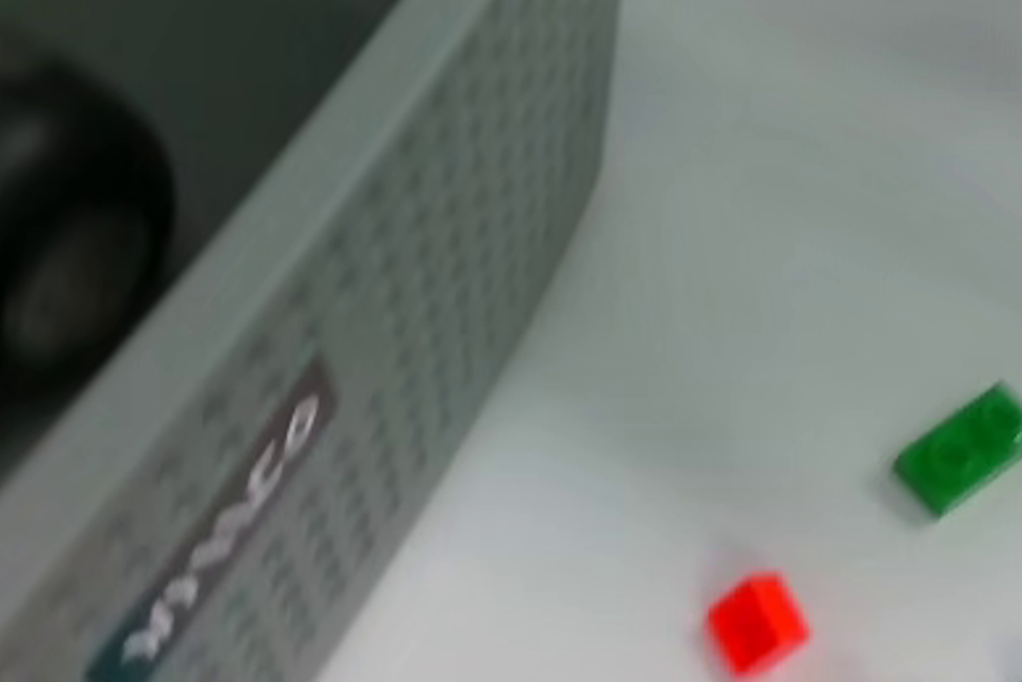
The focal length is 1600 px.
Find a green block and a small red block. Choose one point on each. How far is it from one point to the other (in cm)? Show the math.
Green block: at (996, 430), depth ≈ 35.1 cm
Small red block: at (757, 622), depth ≈ 32.4 cm
Gap in the image plane ≈ 6.6 cm
Depth gap = 35.1 - 32.4 = 2.7 cm
Total distance = √(gap in the image plane² + depth gap²) = √(6.6² + 2.7²) = 7.1 cm
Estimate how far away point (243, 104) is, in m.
0.399
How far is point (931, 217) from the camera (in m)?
0.388
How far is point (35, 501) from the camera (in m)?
0.178
